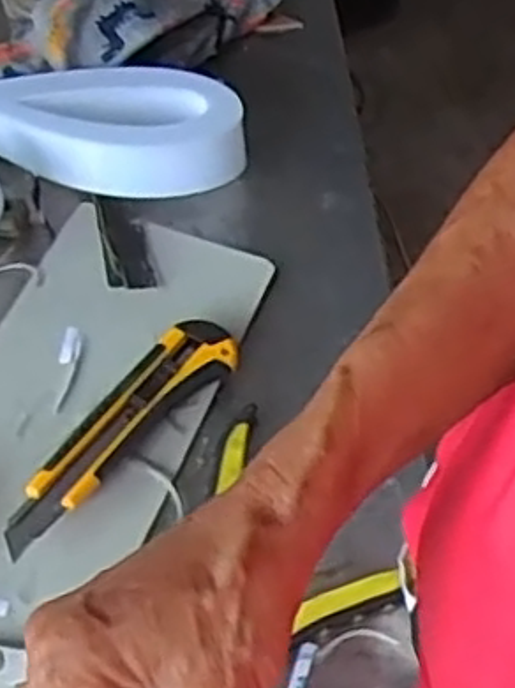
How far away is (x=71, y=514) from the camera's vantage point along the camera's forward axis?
0.55 m

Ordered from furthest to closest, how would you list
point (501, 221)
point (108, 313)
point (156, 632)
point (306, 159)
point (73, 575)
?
point (306, 159), point (108, 313), point (73, 575), point (501, 221), point (156, 632)

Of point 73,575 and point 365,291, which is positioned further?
point 365,291

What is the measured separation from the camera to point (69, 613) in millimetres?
329

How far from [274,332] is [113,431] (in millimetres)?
114

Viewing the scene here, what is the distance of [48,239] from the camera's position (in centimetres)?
65.2

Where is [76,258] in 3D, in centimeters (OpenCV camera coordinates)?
(-11.3, -5.5, 64.6)

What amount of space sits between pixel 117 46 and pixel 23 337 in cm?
21.4

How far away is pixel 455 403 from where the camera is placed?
38.4 centimetres

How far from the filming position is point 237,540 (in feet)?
1.10

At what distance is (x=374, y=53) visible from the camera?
172.7 centimetres

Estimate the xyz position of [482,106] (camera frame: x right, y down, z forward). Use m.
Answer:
(0.415, -0.437, 1.809)

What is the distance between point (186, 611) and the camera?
0.33 m

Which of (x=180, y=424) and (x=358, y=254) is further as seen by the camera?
(x=358, y=254)

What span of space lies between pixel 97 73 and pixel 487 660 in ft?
1.55

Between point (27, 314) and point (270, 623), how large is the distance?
13.35 inches

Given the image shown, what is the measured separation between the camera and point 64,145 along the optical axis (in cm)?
62.7

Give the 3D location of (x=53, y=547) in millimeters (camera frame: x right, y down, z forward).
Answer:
(-103, 102, 542)

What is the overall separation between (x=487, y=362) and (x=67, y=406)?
0.29 meters

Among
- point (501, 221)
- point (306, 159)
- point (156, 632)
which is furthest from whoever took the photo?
point (306, 159)

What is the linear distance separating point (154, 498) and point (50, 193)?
8.70 inches

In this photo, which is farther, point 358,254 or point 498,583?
point 358,254

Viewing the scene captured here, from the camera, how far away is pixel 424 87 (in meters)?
1.77
